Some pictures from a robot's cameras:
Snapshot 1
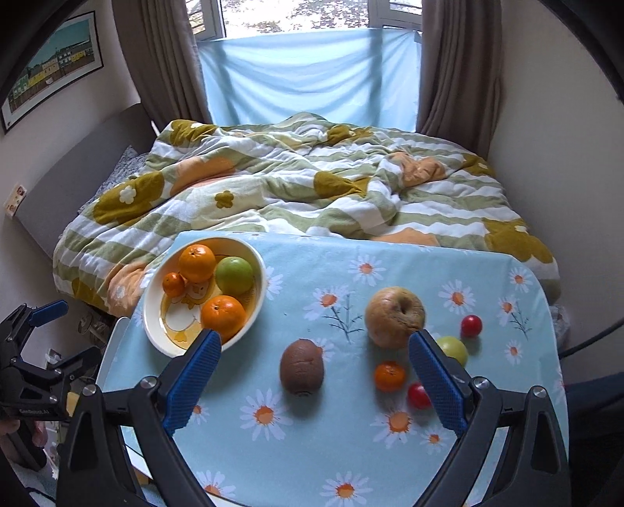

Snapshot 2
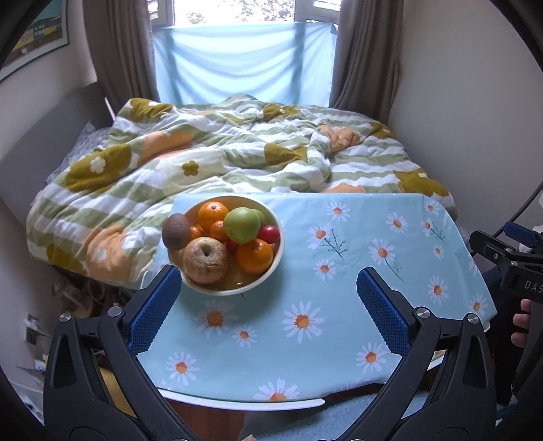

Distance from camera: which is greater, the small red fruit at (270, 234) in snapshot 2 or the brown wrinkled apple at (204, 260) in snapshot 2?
Between the small red fruit at (270, 234) in snapshot 2 and the brown wrinkled apple at (204, 260) in snapshot 2, the more distant from the lens is the small red fruit.
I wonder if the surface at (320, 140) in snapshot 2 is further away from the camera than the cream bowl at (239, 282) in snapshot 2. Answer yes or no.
yes
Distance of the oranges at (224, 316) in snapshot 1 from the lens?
From where the picture was taken, the oranges at (224, 316) in snapshot 1 is about 0.256 m away.
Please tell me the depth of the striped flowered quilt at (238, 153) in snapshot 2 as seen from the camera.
The picture puts the striped flowered quilt at (238, 153) in snapshot 2 at a depth of 0.802 m.
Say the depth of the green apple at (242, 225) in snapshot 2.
The camera's distance to the green apple at (242, 225) in snapshot 2 comes out to 0.293 m.
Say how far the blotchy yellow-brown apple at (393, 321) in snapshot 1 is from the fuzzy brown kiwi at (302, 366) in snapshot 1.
Taking depth into account, the blotchy yellow-brown apple at (393, 321) in snapshot 1 and the fuzzy brown kiwi at (302, 366) in snapshot 1 are 0.104 m apart.
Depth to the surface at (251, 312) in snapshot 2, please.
The estimated depth of the surface at (251, 312) in snapshot 2 from the camera is 0.289 m.
